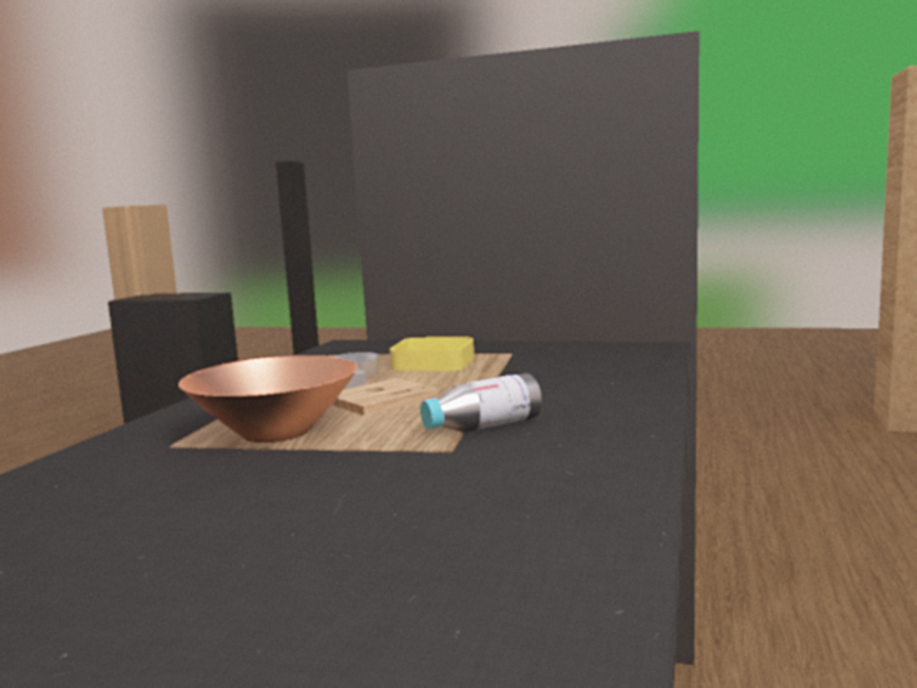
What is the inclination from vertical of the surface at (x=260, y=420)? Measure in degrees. 42 deg
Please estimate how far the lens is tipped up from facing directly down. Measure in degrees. 80 deg
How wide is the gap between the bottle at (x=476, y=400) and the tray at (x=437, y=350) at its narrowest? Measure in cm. 25 centimeters
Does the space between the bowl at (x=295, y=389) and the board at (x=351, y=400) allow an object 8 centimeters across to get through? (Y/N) N
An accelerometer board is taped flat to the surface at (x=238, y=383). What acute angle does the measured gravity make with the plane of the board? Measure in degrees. 40 deg
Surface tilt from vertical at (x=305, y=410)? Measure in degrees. 42 deg
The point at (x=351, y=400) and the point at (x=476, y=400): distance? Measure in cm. 19 centimeters
